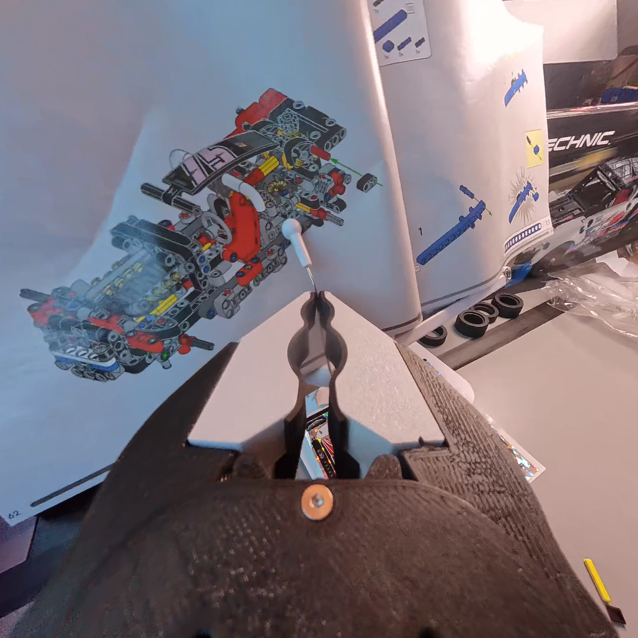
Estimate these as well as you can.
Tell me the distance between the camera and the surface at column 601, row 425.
29.7 centimeters
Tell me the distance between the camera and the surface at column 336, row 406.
7.4 centimeters
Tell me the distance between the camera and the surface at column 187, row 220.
12.3 centimeters
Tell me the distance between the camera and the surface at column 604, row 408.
31.1 centimeters
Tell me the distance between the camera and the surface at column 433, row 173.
17.5 centimeters
